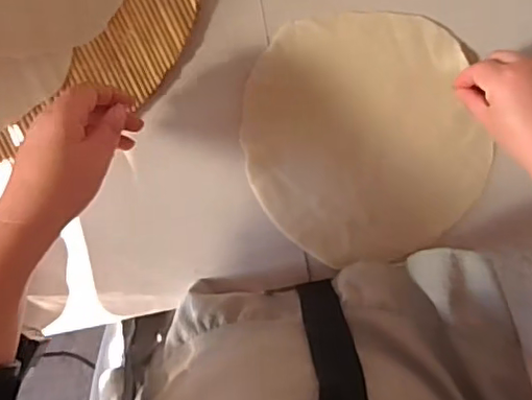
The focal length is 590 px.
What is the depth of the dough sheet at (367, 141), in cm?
52.3
